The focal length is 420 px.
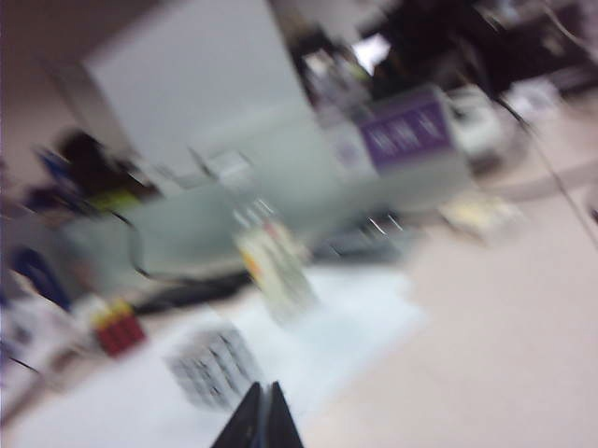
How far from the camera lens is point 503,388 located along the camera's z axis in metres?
0.321

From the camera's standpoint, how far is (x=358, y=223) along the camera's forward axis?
23.11 inches

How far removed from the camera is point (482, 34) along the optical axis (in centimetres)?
296.2

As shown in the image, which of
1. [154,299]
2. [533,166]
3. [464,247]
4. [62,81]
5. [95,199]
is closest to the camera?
[464,247]

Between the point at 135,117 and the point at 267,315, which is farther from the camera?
the point at 135,117

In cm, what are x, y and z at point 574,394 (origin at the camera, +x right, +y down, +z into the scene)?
(18.6, 11.8, 29.3)

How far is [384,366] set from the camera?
39.4cm

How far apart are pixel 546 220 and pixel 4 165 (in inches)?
181.54

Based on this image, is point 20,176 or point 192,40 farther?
point 20,176

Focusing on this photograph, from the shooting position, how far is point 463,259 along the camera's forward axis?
0.505 meters

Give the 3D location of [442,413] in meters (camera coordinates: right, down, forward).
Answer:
(0.104, 0.144, 0.322)

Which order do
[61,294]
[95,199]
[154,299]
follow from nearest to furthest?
1. [154,299]
2. [61,294]
3. [95,199]

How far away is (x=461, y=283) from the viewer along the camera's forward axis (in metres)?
0.463

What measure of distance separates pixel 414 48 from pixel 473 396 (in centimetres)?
297.8

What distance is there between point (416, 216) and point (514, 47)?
3.015m

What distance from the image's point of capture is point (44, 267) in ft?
3.032

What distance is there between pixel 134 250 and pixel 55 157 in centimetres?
36.9

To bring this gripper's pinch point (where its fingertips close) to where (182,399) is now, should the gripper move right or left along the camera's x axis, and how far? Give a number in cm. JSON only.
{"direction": "left", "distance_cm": 12.7}

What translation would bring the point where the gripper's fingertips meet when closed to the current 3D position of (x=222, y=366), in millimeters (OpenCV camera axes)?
(-74, 108, 335)

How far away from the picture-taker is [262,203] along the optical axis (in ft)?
2.455

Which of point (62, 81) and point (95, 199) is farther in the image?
point (62, 81)

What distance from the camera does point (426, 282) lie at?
491 millimetres

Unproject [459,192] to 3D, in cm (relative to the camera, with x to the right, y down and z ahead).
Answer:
(22.8, -4.4, 62.8)

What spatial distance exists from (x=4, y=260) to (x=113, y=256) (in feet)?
0.656

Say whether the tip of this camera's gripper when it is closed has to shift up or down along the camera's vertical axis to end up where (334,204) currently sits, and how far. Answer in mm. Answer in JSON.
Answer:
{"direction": "up", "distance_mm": 67}

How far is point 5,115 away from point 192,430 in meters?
4.667

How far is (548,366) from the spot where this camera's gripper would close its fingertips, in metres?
0.306
